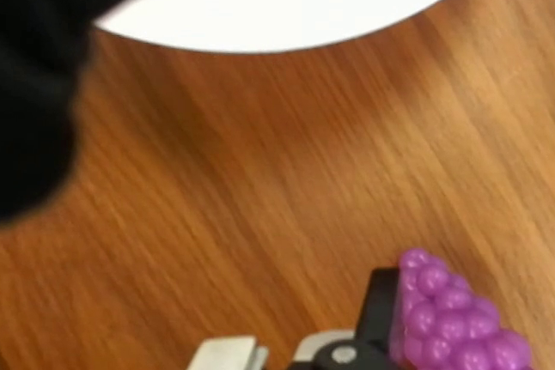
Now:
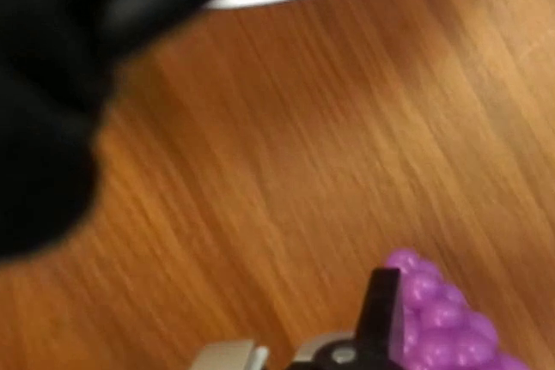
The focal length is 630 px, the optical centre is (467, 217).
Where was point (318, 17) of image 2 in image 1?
[332, 59]
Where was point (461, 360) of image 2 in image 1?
[472, 334]
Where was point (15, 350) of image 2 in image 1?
[77, 352]
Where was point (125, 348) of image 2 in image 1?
[175, 345]
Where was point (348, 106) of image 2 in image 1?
[360, 129]
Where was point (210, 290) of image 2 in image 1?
[248, 291]
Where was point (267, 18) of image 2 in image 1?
[288, 57]
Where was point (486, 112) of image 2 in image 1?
[477, 131]
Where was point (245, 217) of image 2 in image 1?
[276, 227]
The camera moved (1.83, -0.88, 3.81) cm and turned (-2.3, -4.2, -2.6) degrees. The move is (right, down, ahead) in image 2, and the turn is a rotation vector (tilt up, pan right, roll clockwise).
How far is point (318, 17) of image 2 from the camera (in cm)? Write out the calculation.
Same point in image 1: (332, 59)
Lens distortion: small
With the camera's turn undone = (332, 59) rotated by (2.3, 4.2, 2.6) degrees = (386, 29)
Shift in x = 386 − 318 = 68 px
Pixels from centre = 386 − 467 = -81 px
Depth = (focal length × move right − pixels from centre × move ahead) ÷ shift = (630 × 1.83 − (-81) × 3.81) ÷ 68 = (1152.9 − (-308.61)) ÷ 68 = 1461.51 ÷ 68 = 21.5 cm
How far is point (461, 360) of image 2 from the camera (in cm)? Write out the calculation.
Same point in image 1: (472, 334)
Lens distortion: small
With the camera's turn undone = (472, 334) rotated by (2.3, 4.2, 2.6) degrees = (513, 309)
Shift in x = 513 − 461 = 52 px
Pixels from centre = 513 − 467 = 46 px
Depth = (focal length × move right − pixels from centre × move ahead) ÷ shift = (630 × 1.83 − 46 × 3.81) ÷ 52 = (1152.9 − 175.26) ÷ 52 = 977.64 ÷ 52 = 18.8 cm
